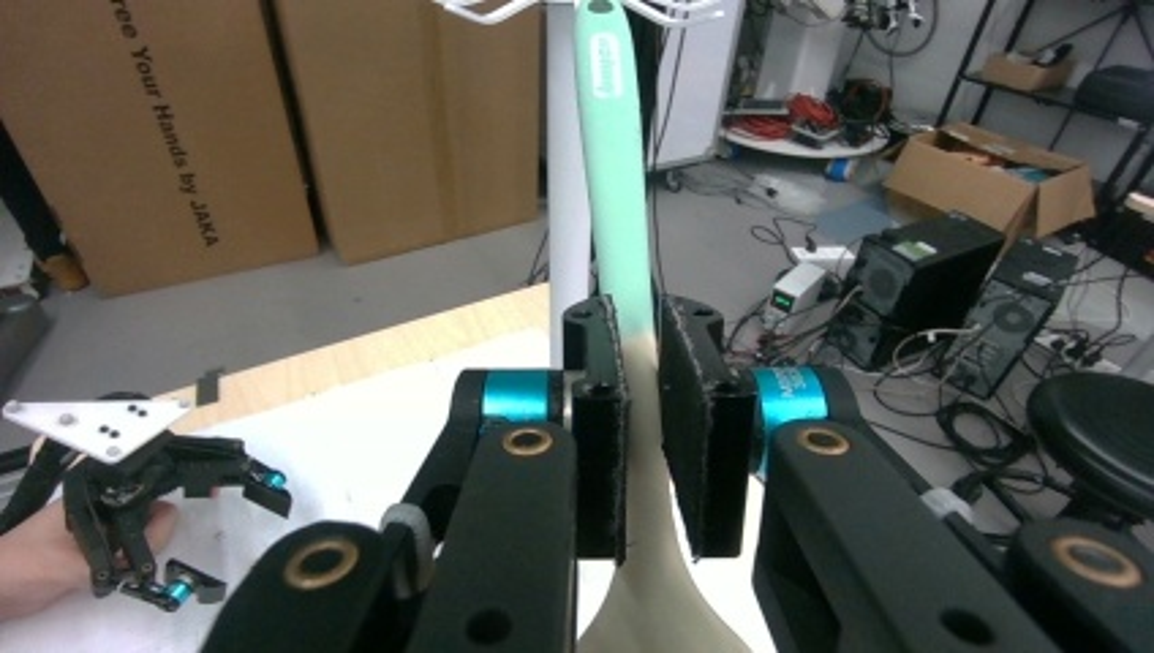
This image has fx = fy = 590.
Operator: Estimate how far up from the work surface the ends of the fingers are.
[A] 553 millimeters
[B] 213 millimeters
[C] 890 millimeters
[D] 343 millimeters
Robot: [D] 343 millimeters
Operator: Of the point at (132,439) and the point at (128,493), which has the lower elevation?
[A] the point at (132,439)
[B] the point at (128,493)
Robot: [B] the point at (128,493)
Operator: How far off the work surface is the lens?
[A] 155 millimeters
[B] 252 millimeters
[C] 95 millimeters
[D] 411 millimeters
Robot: [D] 411 millimeters
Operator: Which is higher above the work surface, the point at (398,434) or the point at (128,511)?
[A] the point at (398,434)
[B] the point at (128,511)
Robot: [B] the point at (128,511)
